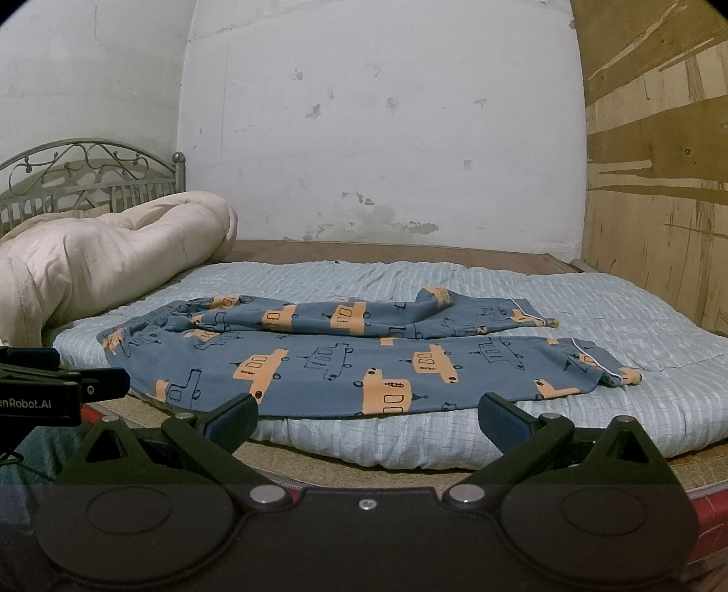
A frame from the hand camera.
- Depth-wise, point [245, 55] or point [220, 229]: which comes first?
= point [220, 229]
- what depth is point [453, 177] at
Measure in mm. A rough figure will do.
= 1516
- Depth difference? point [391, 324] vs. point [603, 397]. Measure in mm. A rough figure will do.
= 197
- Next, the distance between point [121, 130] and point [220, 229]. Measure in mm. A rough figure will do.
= 1119
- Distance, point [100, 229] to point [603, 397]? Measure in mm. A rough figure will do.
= 928
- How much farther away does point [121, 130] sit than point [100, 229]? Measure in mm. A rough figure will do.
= 707
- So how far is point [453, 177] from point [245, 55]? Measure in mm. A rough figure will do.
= 1446
